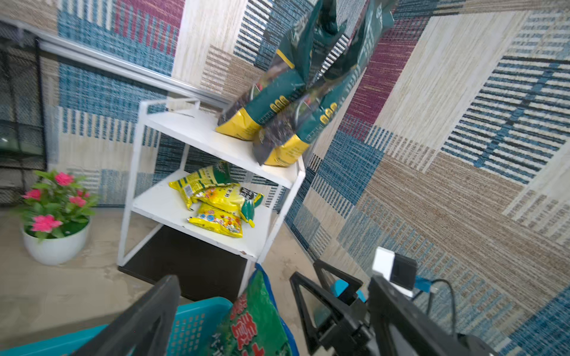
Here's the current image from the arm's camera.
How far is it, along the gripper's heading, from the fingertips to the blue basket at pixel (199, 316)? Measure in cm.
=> 13.7 cm
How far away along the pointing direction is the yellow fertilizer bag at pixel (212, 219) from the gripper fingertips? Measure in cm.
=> 26.3 cm
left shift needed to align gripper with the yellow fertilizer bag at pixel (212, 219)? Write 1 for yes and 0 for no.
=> 1
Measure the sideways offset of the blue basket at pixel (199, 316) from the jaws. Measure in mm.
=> 130 mm left
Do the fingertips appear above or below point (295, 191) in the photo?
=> below
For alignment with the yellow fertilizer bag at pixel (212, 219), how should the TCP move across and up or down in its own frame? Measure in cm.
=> 12.9 cm left / 17.6 cm down
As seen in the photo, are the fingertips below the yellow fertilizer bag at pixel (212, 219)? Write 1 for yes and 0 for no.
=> 1
